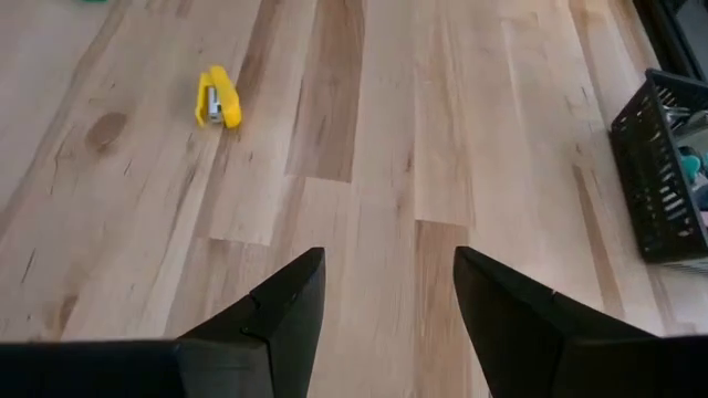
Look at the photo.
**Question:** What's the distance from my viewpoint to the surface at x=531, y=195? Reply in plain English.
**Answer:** In camera coordinates, the surface at x=531, y=195 has a depth of 10.5 inches.

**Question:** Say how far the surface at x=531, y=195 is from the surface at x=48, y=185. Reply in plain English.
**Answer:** The surface at x=531, y=195 and the surface at x=48, y=185 sit about 12.1 inches from each other.

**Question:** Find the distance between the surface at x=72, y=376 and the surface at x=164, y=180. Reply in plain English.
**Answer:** Measured in 3D, the distance from the surface at x=72, y=376 to the surface at x=164, y=180 is 7.8 inches.

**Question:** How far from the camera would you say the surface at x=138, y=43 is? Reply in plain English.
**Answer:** In this image, the depth of the surface at x=138, y=43 is roughly 9.8 inches.

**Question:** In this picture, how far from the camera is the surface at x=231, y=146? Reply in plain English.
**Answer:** Looking through the camera, the surface at x=231, y=146 is about 9.1 inches away.

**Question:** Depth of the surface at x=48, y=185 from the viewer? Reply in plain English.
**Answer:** In this image, the depth of the surface at x=48, y=185 is roughly 7.7 inches.

